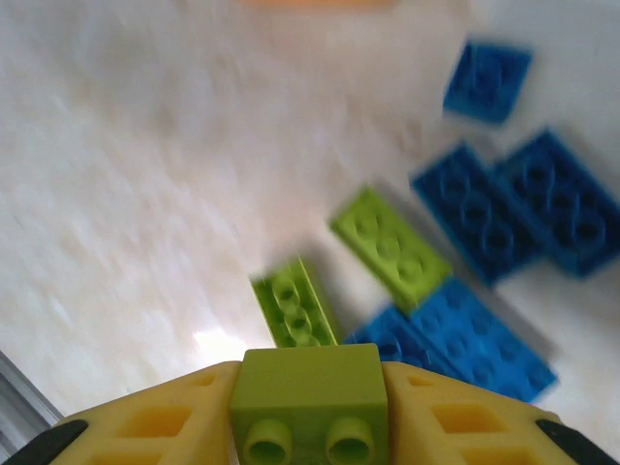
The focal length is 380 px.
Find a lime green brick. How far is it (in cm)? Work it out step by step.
Position in the image: (300, 319)
Endpoints: (268, 322), (324, 297)
Size in pixels = √((324 - 268)² + (322 - 297)²) = 61 px
Real size ≈ 3.3 cm
Distance from the camera = focal length · real size / size in pixels = 380 · 3.3 / 61 = 20.6 cm
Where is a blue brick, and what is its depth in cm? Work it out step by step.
Position in the image: (573, 213)
Endpoints: (521, 147), (607, 260)
Size in pixels = √((607 - 521)² + (260 - 147)²) = 142 px
Real size ≈ 6.1 cm
Distance from the camera = focal length · real size / size in pixels = 380 · 6.1 / 142 = 16.3 cm
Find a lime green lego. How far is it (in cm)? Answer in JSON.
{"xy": [308, 406], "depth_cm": 7.6}
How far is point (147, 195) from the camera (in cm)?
25.5
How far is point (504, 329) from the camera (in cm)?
17.4
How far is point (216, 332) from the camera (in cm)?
23.3
